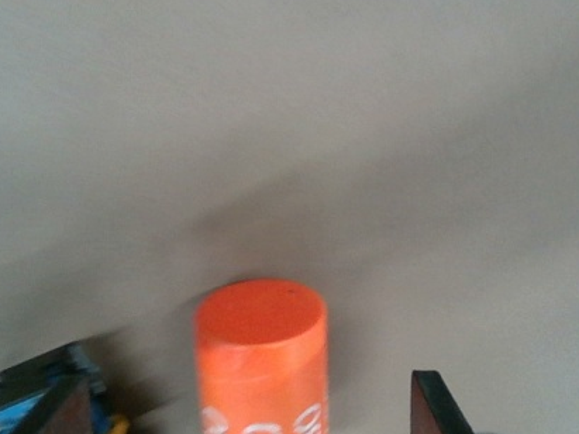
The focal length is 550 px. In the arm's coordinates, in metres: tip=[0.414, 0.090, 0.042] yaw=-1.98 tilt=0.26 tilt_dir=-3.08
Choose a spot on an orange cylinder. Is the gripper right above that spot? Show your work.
Orange cylinder: at (262, 413)
Going straight down, the gripper lands at: (250, 354)
Gap right in the picture ≈ 0.003 m
Gap up in the picture ≈ -0.022 m
Picture right, in the arm's axes = (cos(yaw), sin(yaw)) = (cos(-1.98), sin(-1.98)) = (-0.398, -0.917)
Picture up, in the arm's axes = (-sin(yaw), cos(yaw)) = (0.917, -0.398)
Move = gap right · picture right + gap up · picture up = 0.003 · (-0.398, -0.917) + (-0.022) · (0.917, -0.398) = (-0.021, 0.006) m
Target = tip + move = (0.414, 0.090) + (-0.021, 0.006) = (0.393, 0.096) m
Distance to move = √((-0.021)² + 0.006²) = 0.022 m
Lined up (within 0.02 m)? 0.022 ≥ 0.02, so no
